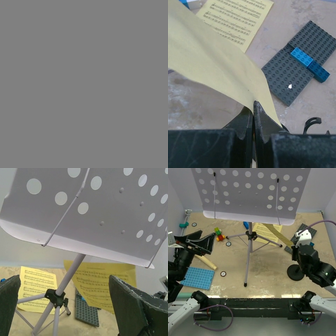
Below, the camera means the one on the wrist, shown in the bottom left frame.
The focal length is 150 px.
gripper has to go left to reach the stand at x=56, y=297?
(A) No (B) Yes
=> B
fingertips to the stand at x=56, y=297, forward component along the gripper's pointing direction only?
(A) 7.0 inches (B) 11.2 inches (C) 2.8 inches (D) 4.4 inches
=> D
